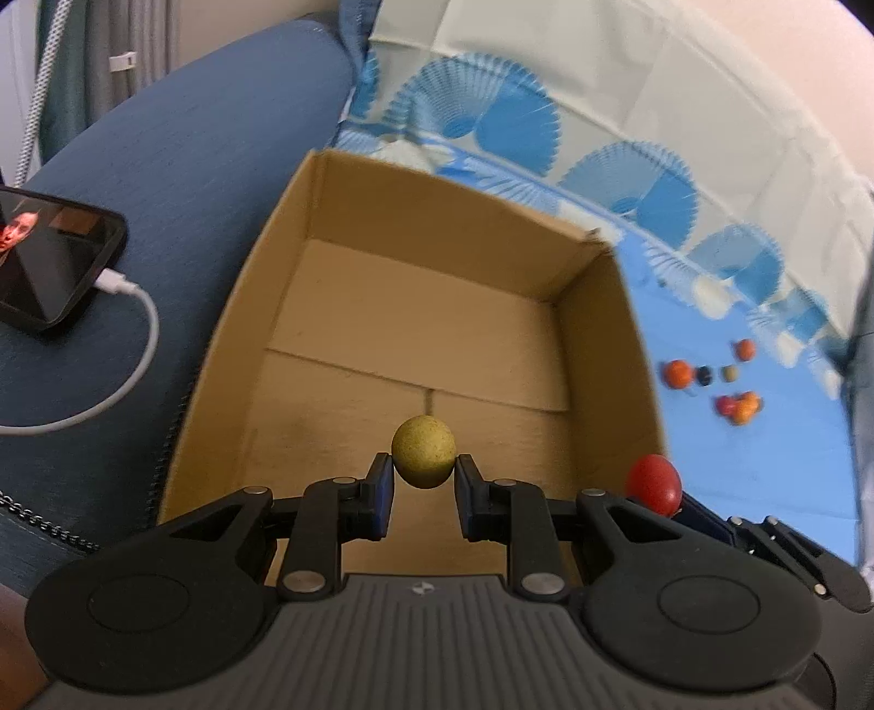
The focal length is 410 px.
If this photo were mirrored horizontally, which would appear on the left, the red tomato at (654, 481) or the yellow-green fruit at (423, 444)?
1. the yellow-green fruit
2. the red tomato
2
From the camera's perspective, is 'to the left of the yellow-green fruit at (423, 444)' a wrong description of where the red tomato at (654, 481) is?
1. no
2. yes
2
